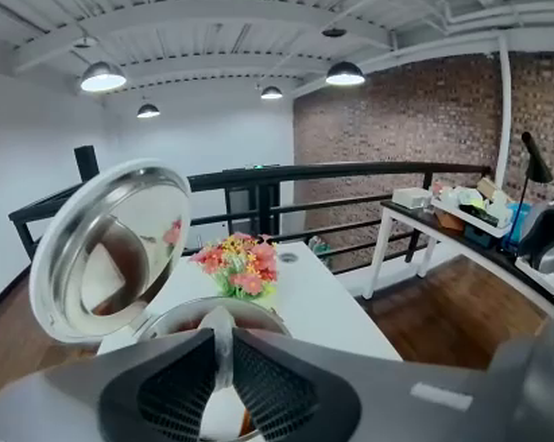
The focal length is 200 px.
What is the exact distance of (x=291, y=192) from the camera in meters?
7.509

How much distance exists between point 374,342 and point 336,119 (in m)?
5.249

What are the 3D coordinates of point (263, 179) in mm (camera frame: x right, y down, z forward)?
(-64, -210, 1030)

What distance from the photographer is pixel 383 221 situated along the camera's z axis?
4.403ft

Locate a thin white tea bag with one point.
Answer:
(221,340)

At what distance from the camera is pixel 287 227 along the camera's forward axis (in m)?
7.455

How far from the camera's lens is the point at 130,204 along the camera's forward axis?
83 millimetres

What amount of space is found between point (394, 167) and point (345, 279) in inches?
34.14

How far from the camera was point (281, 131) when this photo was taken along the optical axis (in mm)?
6212

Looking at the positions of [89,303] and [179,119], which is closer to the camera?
[89,303]

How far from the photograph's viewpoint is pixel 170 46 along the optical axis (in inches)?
107.66

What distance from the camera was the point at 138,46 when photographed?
2.340 metres

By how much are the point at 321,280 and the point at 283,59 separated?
15.174 feet

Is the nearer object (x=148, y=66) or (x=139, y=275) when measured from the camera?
(x=139, y=275)

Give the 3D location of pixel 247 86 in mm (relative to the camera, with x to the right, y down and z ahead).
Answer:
(-688, -3932, 5341)

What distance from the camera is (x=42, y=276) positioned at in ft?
0.174

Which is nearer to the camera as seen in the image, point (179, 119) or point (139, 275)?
point (139, 275)

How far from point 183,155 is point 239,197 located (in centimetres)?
263.1

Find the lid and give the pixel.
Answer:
(112, 248)
